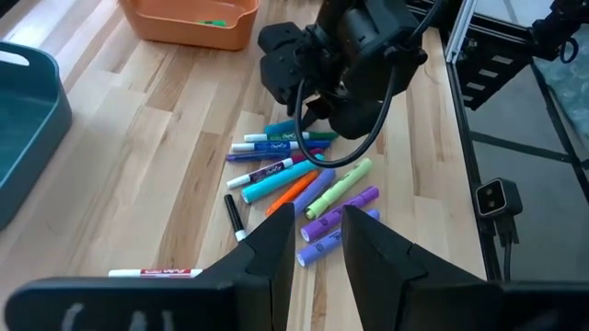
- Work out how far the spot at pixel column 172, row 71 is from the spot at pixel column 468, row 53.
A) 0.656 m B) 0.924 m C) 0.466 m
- A
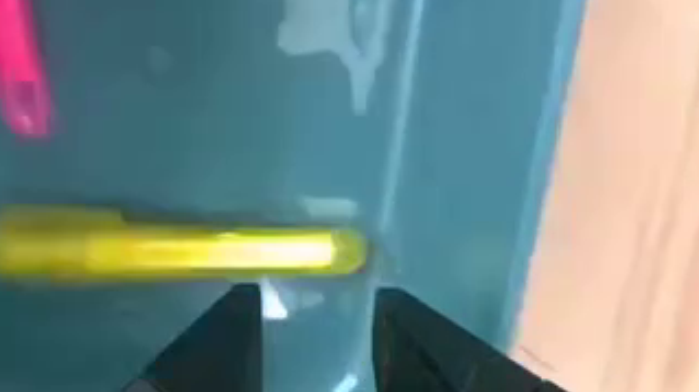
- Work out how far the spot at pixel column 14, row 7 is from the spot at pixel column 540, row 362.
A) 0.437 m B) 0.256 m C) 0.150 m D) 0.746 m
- C
